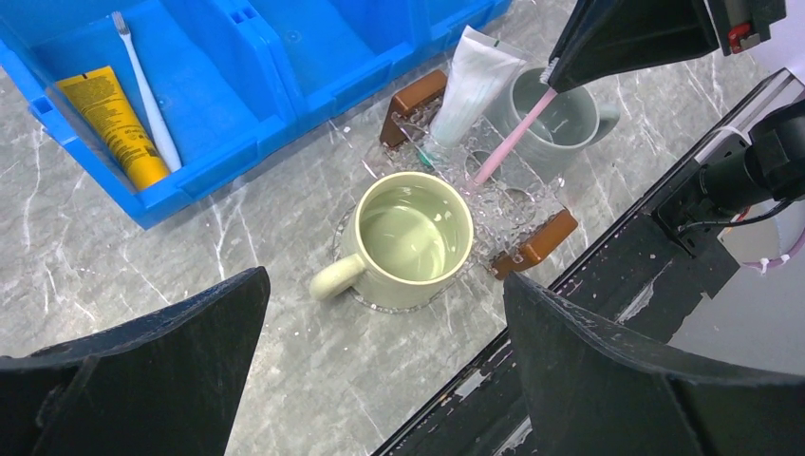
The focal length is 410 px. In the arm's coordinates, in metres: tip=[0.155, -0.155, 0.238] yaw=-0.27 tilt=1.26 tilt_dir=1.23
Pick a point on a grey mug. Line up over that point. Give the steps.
Grey mug: at (577, 121)
Spot straight below the gripper: (336, 340)
Offset right in the picture ≈ 0.218 m
Offset up in the picture ≈ 0.212 m
Picture right, in the arm's axes = (cos(yaw), sin(yaw)) = (cos(-0.27), sin(-0.27)) = (0.964, -0.267)
Picture up, in the arm's axes = (-sin(yaw), cos(yaw)) = (0.267, 0.964)
Move = offset right × picture right + offset up × picture up = 0.218 × (0.964, -0.267) + 0.212 × (0.267, 0.964) = (0.267, 0.146) m
New position = tip + move = (0.155, -0.155) + (0.267, 0.146) = (0.422, -0.009) m
Distance to move = √(0.267² + 0.146²) = 0.304 m
Lined up to begin with (within 0.02 m)? 0.304 ≥ 0.02, so no
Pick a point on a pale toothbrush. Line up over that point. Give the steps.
Pale toothbrush: at (163, 142)
Spot straight below the gripper: (336, 340)
Offset right in the picture ≈ -0.168 m
Offset up in the picture ≈ 0.166 m
Picture right, in the arm's axes = (cos(yaw), sin(yaw)) = (cos(-0.27), sin(-0.27)) = (0.964, -0.267)
Picture up, in the arm's axes = (-sin(yaw), cos(yaw)) = (0.267, 0.964)
Move = offset right × picture right + offset up × picture up = -0.168 × (0.964, -0.267) + 0.166 × (0.267, 0.964) = (-0.118, 0.205) m
New position = tip + move = (0.155, -0.155) + (-0.118, 0.205) = (0.037, 0.050) m
Distance to move = √((-0.118)² + 0.205²) = 0.237 m
Lined up to begin with (within 0.02 m)? 0.237 ≥ 0.02, so no
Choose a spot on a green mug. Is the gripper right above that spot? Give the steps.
Green mug: at (406, 239)
Spot straight below the gripper: (336, 340)
Offset right in the picture ≈ 0.060 m
Offset up in the picture ≈ 0.094 m
Picture right, in the arm's axes = (cos(yaw), sin(yaw)) = (cos(-0.27), sin(-0.27)) = (0.964, -0.267)
Picture up, in the arm's axes = (-sin(yaw), cos(yaw)) = (0.267, 0.964)
Move = offset right × picture right + offset up × picture up = 0.060 × (0.964, -0.267) + 0.094 × (0.267, 0.964) = (0.083, 0.075) m
New position = tip + move = (0.155, -0.155) + (0.083, 0.075) = (0.238, -0.080) m
Distance to move = √(0.083² + 0.075²) = 0.112 m
Lined up (within 0.02 m)? 0.112 ≥ 0.02, so no
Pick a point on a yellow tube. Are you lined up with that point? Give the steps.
Yellow tube: at (93, 92)
Spot straight below the gripper: (336, 340)
Offset right in the picture ≈ -0.233 m
Offset up in the picture ≈ 0.205 m
Picture right, in the arm's axes = (cos(yaw), sin(yaw)) = (cos(-0.27), sin(-0.27)) = (0.964, -0.267)
Picture up, in the arm's axes = (-sin(yaw), cos(yaw)) = (0.267, 0.964)
Move = offset right × picture right + offset up × picture up = -0.233 × (0.964, -0.267) + 0.205 × (0.267, 0.964) = (-0.170, 0.260) m
New position = tip + move = (0.155, -0.155) + (-0.170, 0.260) = (-0.015, 0.105) m
Distance to move = √((-0.170)² + 0.260²) = 0.311 m
Lined up (within 0.02 m)? 0.311 ≥ 0.02, so no
